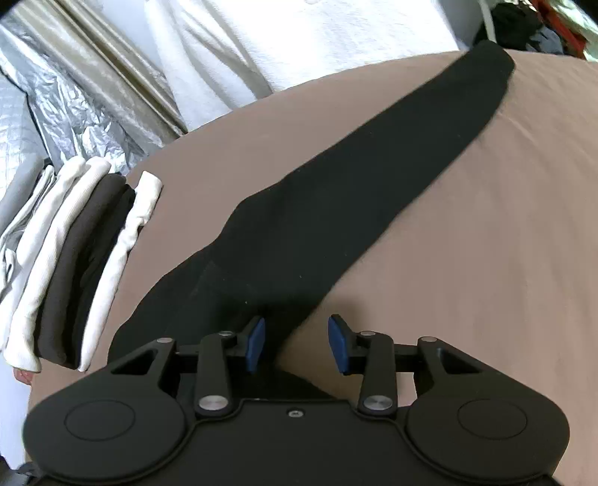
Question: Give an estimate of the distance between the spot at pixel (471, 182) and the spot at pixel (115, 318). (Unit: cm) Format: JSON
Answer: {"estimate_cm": 47.5}

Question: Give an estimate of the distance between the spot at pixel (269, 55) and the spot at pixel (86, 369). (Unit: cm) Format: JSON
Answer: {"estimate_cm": 74.2}

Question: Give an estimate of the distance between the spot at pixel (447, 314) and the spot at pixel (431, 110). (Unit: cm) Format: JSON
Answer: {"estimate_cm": 21.5}

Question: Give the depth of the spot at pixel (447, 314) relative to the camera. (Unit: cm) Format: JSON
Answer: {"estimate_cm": 15.1}

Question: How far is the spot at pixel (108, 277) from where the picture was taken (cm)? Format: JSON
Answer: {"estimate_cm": 39.3}

